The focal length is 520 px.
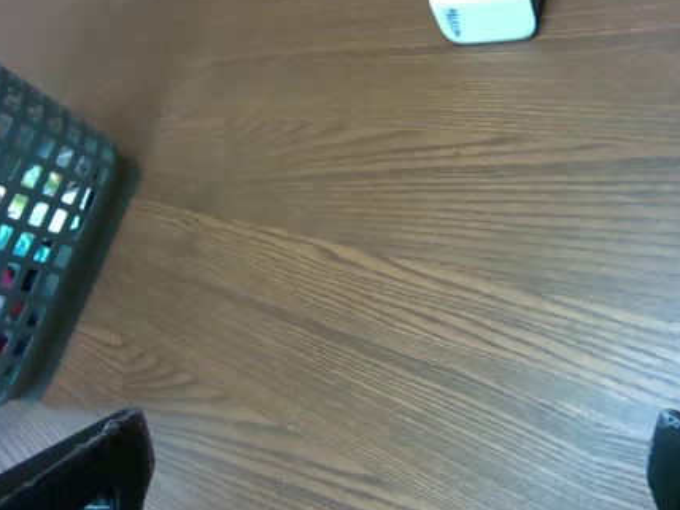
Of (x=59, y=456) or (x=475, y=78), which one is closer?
(x=59, y=456)

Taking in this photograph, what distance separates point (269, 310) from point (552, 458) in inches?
11.15

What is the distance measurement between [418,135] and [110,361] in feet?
1.408

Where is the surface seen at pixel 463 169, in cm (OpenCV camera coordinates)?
(10.5, -7.2, 42.5)

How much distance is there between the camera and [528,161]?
392 millimetres

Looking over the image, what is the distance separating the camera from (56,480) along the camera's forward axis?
0.075 meters

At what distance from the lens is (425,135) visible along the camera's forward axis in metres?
0.460

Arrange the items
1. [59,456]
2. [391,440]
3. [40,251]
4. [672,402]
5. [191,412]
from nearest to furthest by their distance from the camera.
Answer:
[59,456], [672,402], [391,440], [191,412], [40,251]

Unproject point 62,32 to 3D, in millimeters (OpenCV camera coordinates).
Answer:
(-516, -419, 1018)

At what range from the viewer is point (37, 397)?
26.57 inches

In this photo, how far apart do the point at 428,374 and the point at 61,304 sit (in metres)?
0.485

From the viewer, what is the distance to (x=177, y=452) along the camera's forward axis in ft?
1.668

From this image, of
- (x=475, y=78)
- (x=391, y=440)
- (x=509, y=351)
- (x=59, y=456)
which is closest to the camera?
(x=59, y=456)

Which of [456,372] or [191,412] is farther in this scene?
[191,412]

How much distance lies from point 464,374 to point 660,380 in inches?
5.04

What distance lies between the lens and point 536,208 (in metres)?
0.376

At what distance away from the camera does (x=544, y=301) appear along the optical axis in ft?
1.151

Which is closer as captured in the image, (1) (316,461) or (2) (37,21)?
(1) (316,461)

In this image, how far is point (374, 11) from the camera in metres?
0.557

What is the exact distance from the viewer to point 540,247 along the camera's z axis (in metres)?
0.364

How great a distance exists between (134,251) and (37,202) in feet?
0.373

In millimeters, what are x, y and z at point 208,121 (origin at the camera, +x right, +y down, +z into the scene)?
(-162, -168, 668)

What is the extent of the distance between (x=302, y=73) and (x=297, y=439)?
39.2 cm
